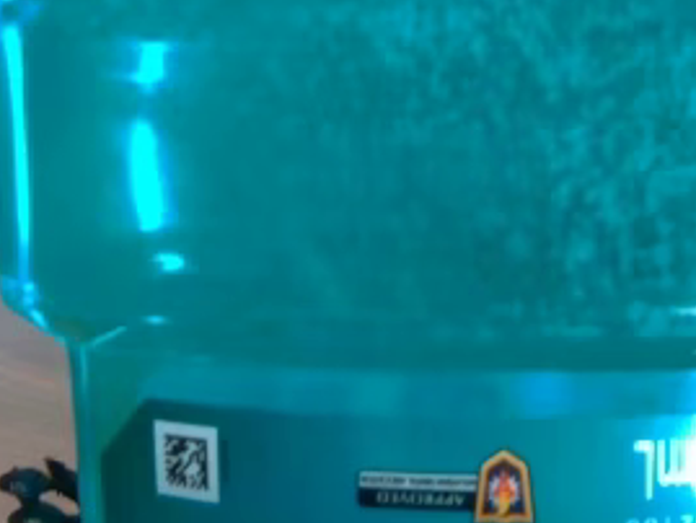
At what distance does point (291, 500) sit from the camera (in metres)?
0.06

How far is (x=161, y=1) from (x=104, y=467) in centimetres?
3.7

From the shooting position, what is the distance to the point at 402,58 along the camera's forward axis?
0.06 m

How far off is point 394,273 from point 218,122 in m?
0.02

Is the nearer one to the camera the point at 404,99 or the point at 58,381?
the point at 404,99

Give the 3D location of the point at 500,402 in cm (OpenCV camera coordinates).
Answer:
(1.1, 1.0, 5.9)

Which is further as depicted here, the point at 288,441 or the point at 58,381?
the point at 58,381

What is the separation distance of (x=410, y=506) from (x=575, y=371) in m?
0.01

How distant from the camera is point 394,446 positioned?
2.38 inches

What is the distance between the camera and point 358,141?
0.06 metres

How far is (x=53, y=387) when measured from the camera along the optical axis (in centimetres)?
19.1

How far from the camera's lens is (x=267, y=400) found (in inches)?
2.48

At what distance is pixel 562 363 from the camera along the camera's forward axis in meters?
0.06

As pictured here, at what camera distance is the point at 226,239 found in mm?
64

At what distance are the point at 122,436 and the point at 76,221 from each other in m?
0.02

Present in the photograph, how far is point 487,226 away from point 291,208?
0.01m

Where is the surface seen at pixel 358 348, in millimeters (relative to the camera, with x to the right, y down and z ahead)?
(1, 6, 62)

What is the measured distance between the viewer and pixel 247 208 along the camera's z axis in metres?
0.06

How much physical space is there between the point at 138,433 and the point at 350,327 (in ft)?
0.06

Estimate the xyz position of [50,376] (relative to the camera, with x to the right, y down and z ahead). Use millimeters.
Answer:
(-62, 24, 188)
